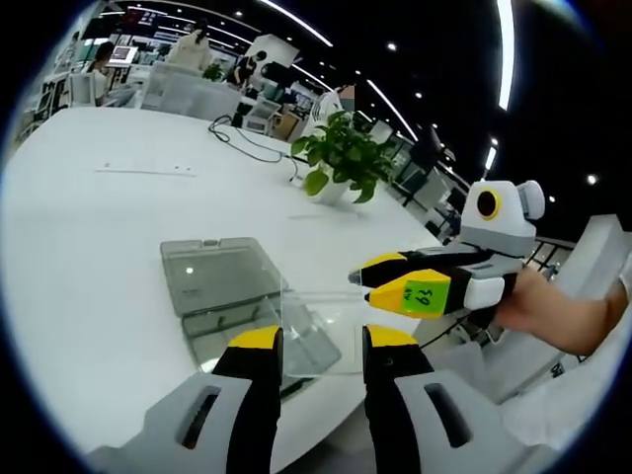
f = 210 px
Q1. How far away does point column 228, row 255 sit from the point where this was shot? In centimetres, please. Answer in JSON.
A1. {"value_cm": 28.5}

Q2. Where in the image do you see the sticker, and how far from the camera (in centimetres)? Answer in JSON.
A2. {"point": [427, 294], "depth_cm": 10.5}

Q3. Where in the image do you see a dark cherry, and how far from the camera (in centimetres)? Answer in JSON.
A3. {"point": null, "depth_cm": null}

